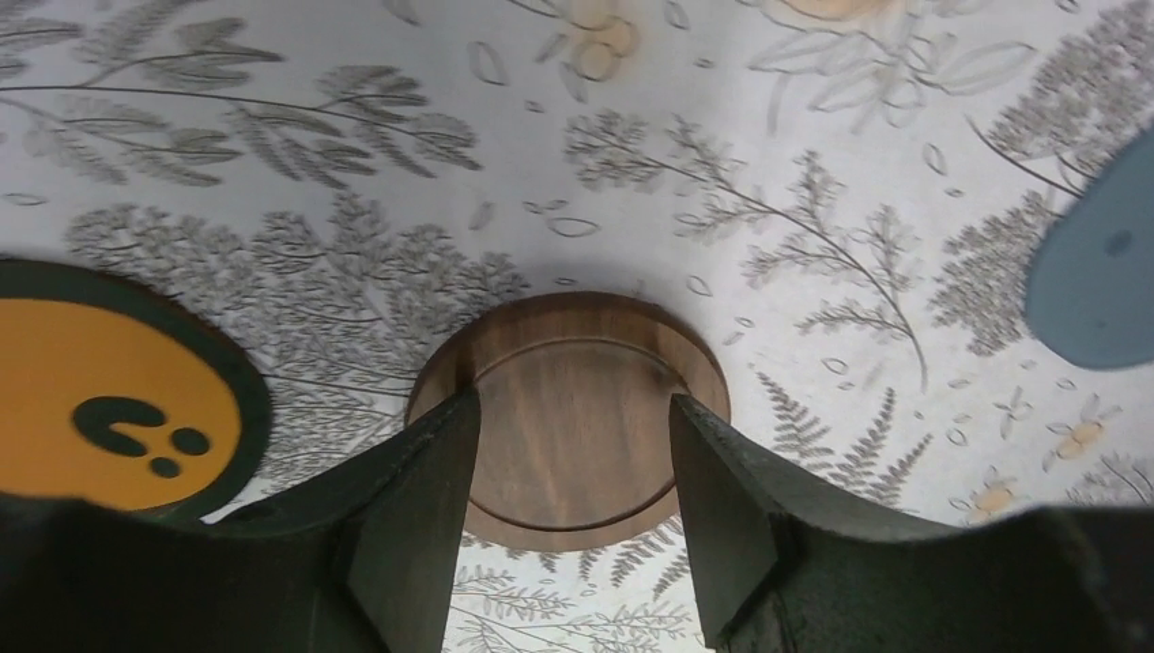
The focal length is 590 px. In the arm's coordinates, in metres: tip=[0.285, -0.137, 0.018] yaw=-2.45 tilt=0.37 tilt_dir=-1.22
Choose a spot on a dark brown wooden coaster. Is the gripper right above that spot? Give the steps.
Dark brown wooden coaster: pixel (579, 470)
Spot straight below the gripper: (569, 398)
Gap right in the image ≈ 0.003 m
Gap up in the image ≈ -0.026 m
Image right, in the arm's axes = (cos(yaw), sin(yaw)) = (cos(-2.45), sin(-2.45)) = (-0.770, -0.638)
Image up, in the arm's axes = (-sin(yaw), cos(yaw)) = (0.638, -0.770)
Move = gap right · image right + gap up · image up = 0.003 · (-0.770, -0.638) + (-0.026) · (0.638, -0.770) = (-0.019, 0.018) m
Target = tip + move = (0.285, -0.137) + (-0.019, 0.018) = (0.266, -0.119) m
Distance to move = √((-0.019)² + 0.018²) = 0.026 m
Lined up (within 0.02 m)? 0.026 ≥ 0.02, so no
